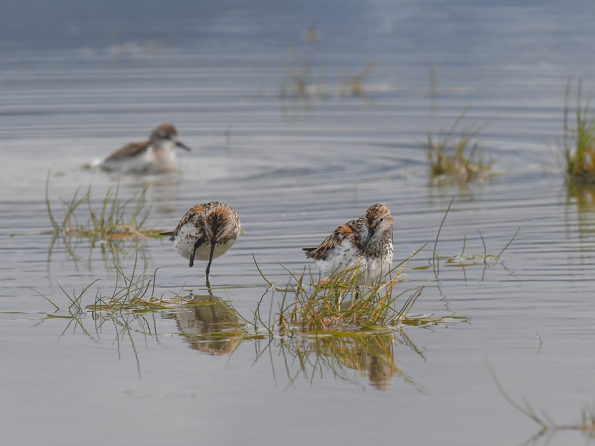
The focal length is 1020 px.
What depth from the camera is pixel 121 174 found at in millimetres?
16687

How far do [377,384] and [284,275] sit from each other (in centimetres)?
298

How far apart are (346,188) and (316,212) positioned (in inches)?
70.6

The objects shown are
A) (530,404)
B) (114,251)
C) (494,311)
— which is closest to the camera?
(530,404)

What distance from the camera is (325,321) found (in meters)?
7.12

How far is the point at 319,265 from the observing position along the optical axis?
27.5 ft

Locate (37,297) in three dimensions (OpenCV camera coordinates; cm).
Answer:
(-213, 61, 839)

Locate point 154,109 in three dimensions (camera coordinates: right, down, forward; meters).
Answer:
(-3.33, -2.63, 23.76)

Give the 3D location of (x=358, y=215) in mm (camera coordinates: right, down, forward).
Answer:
(719, -93, 12039)

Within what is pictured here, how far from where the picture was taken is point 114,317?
25.2 feet

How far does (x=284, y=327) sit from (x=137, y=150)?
10.2 meters

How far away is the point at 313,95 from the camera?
24.8 m

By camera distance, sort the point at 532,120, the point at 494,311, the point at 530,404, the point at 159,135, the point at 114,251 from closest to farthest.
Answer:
1. the point at 530,404
2. the point at 494,311
3. the point at 114,251
4. the point at 159,135
5. the point at 532,120

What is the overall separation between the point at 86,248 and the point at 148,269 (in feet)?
4.14

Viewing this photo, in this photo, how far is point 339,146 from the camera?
18.0 meters

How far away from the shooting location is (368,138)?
18766mm

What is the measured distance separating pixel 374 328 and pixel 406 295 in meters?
1.23

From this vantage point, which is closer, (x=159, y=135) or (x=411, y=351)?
(x=411, y=351)

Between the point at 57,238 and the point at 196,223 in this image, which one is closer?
the point at 196,223

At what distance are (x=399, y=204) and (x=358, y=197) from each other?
2.60 feet

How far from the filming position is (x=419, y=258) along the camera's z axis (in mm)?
9641

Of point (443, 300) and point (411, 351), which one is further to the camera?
point (443, 300)

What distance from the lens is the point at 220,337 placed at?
721 centimetres
